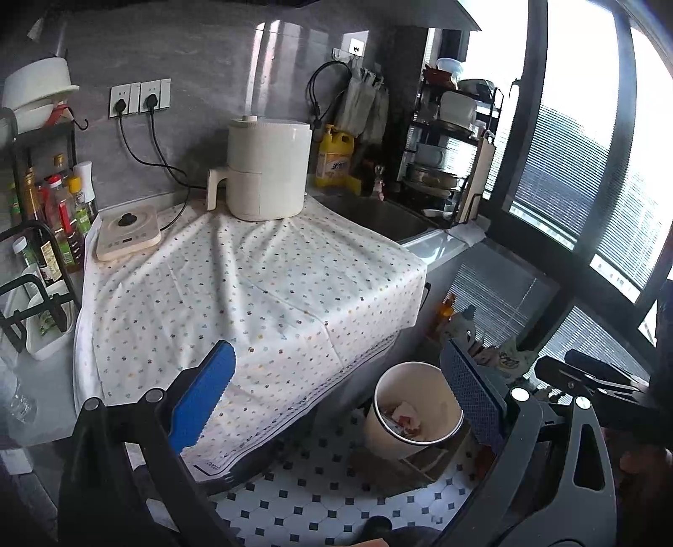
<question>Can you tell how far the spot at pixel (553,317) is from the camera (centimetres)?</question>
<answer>The spot at pixel (553,317) sits 77.7 centimetres from the camera.</answer>
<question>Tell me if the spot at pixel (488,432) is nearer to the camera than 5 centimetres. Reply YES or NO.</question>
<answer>NO.</answer>
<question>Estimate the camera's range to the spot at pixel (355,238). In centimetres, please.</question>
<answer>The spot at pixel (355,238) sits 63.7 centimetres from the camera.</answer>
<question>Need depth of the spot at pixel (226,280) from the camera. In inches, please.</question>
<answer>Looking through the camera, the spot at pixel (226,280) is about 16.9 inches away.</answer>
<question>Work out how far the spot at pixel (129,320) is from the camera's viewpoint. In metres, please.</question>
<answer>The camera is separated from the spot at pixel (129,320) by 0.312 metres.</answer>
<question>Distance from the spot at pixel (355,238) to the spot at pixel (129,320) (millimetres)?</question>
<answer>The vector from the spot at pixel (129,320) to the spot at pixel (355,238) has a length of 524 millimetres.</answer>
